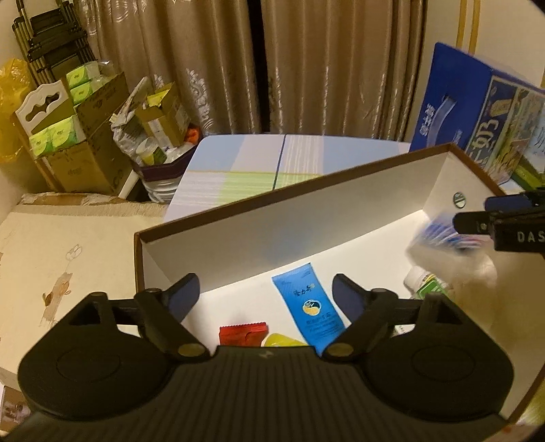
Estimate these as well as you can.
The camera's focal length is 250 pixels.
Question: distance camera the spot at 275,31
Answer: approximately 97.5 cm

Question: What's the camera depth reading for the spot at 268,256?
Answer: approximately 25.3 cm

Question: Quick one: depth of the spot at 352,221?
Answer: approximately 26.4 cm

Question: Based on this photo, what's the distance between the spot at 275,31 and the spot at 88,327?
Answer: approximately 129.7 cm

Question: Find the depth of the spot at 56,265.
Answer: approximately 62.1 cm

